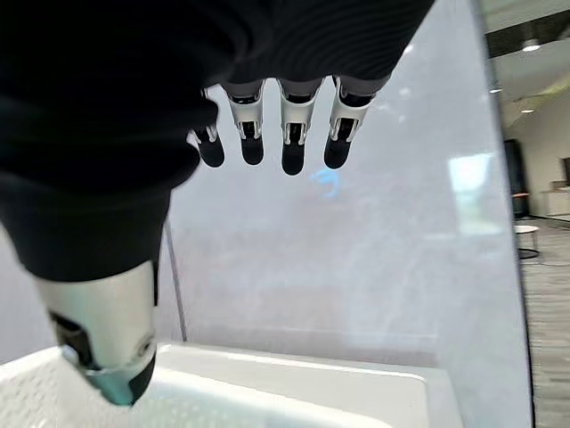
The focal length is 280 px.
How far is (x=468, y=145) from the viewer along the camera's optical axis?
18.72 inches

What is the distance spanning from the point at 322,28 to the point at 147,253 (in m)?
0.072

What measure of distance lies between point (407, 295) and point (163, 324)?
21.97 inches

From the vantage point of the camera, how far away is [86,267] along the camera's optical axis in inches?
2.49

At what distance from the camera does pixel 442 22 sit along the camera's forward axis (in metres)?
0.484

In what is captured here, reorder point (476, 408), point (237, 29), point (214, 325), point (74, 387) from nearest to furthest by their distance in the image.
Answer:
point (237, 29)
point (74, 387)
point (476, 408)
point (214, 325)

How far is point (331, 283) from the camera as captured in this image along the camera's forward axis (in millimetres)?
552

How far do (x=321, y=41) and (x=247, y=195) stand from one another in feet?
1.788

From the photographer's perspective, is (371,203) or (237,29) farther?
(371,203)

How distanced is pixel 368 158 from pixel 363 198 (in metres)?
0.075

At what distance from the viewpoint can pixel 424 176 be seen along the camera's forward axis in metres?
0.497

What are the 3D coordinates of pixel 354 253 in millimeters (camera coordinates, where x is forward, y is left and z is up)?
(537, -155, -50)

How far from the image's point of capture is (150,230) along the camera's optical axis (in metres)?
0.070

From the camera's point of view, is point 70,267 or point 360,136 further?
point 360,136

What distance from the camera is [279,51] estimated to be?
0.076 metres

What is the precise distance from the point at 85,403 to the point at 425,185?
1.885 feet

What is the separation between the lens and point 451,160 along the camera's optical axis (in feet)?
1.588

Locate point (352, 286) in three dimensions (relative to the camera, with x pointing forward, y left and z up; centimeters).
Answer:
(53.9, -15.1, -11.3)

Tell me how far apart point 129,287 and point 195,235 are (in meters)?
0.598

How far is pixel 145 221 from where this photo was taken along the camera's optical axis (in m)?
0.067

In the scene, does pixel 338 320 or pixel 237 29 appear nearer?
pixel 237 29

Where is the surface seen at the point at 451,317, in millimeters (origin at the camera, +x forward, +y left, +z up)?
(483, -305, -154)

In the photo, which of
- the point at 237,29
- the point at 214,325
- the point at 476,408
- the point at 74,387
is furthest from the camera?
the point at 214,325
